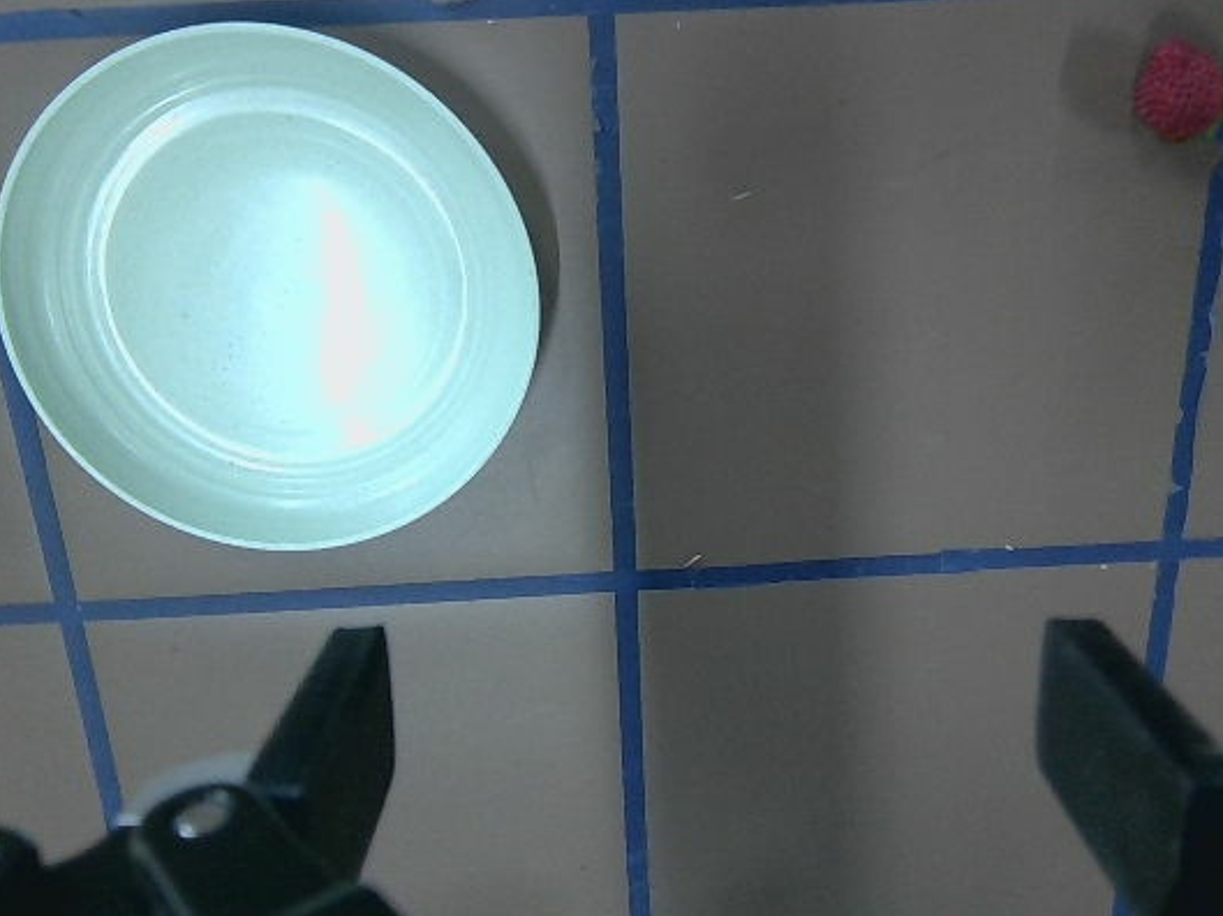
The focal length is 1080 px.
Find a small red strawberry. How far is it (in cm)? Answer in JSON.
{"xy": [1184, 86], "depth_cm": 38.5}
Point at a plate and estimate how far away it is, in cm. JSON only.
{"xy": [264, 287], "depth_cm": 41.8}
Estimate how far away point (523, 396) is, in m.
0.415
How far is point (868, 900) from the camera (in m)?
0.531
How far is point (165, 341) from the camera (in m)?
0.421
